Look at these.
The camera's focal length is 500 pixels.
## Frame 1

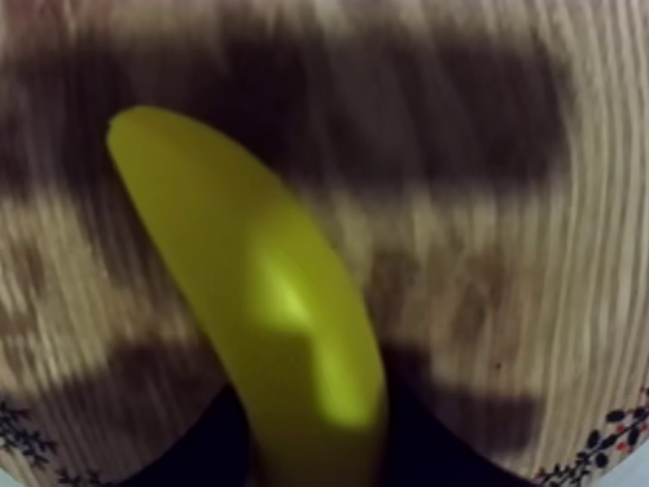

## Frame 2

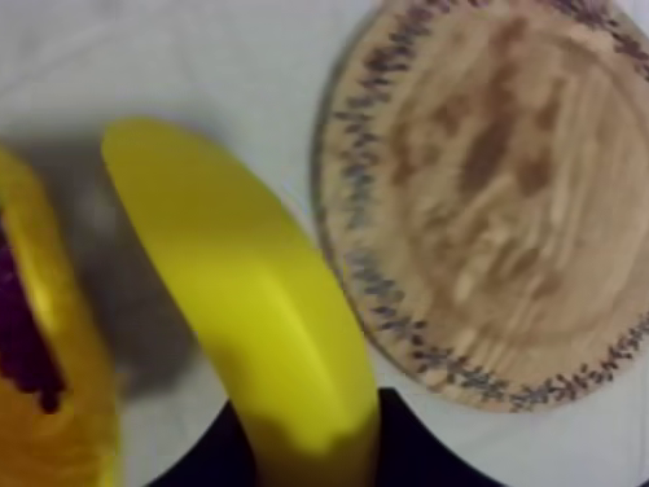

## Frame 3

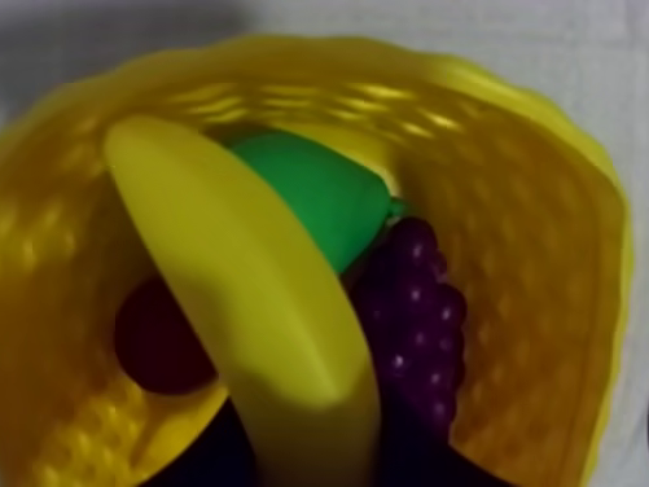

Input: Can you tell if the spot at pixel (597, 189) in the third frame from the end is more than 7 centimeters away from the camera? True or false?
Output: true
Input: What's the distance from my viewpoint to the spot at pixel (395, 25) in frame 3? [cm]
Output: 21.3
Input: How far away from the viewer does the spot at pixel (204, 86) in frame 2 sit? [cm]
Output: 30.0
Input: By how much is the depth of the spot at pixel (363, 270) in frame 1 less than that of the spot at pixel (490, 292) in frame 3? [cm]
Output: 4.3
